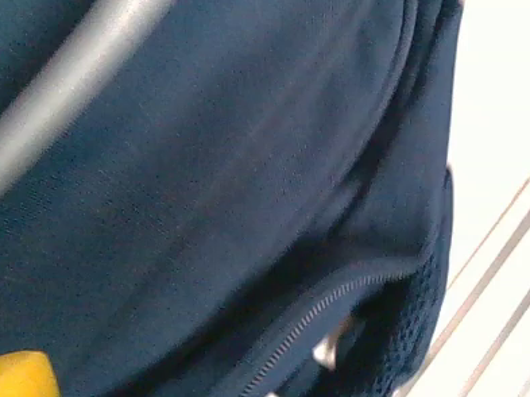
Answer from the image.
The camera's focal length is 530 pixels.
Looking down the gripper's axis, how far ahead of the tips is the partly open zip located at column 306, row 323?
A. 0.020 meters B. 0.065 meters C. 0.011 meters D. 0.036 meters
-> B
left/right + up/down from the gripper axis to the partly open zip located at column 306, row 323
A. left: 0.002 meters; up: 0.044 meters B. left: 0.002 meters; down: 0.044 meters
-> B
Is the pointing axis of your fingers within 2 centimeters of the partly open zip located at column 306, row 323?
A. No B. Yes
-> A
